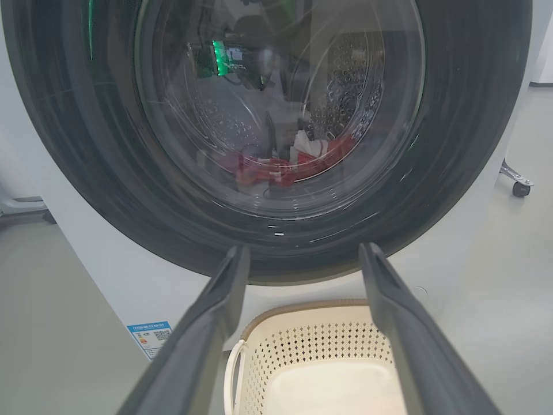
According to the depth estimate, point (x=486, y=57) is 9 inches from the camera.
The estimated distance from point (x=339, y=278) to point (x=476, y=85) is 11 inches.
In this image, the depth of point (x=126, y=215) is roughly 12 inches.
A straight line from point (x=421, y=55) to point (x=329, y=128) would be 6 inches long.
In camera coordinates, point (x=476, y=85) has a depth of 10 inches.
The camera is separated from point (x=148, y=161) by 12 inches.
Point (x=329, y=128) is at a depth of 15 inches.
